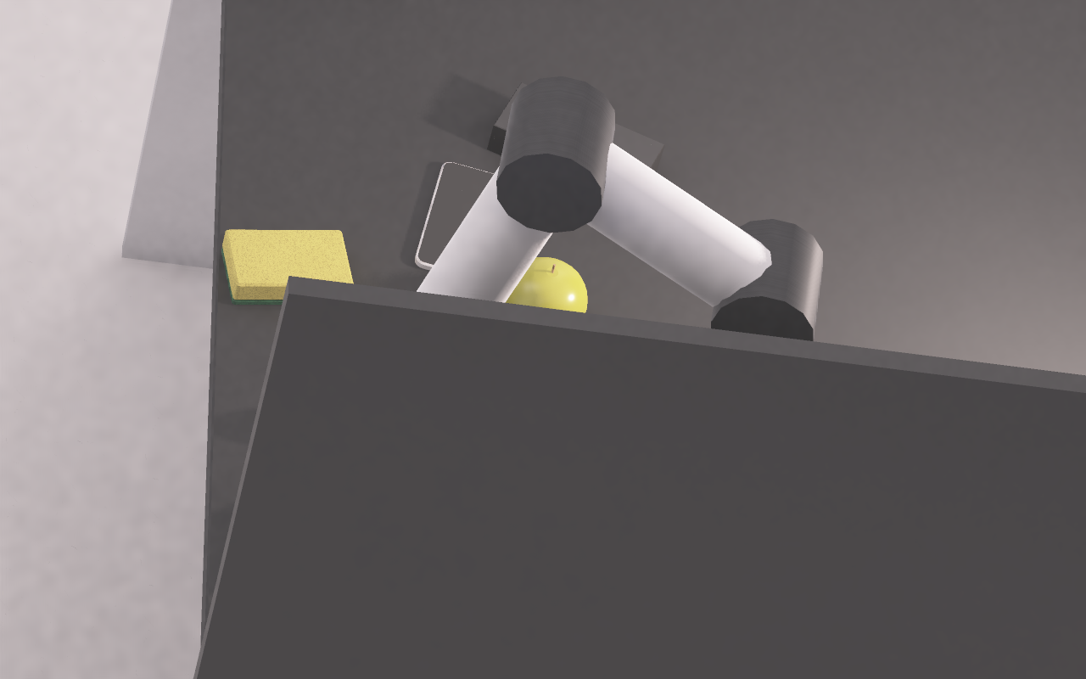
**need distance the sponge seen at [278, 258] to the spot at [857, 676]
[metres] Tell me briefly.**
Somewhere around 0.73 metres.

**Let me know the depth of the sponge seen at [278, 258]. [metres] Answer in a sentence.**
It's roughly 4.51 metres from the lens.

**Estimate the distance from the camera to the spot at [857, 676]. [metres] Tell me briefly.**
4.16 metres.

**Depth check: which is nearer the camera, the spot at [348, 617] or the spot at [207, 262]? Tell me briefly.**
Closer: the spot at [348, 617]

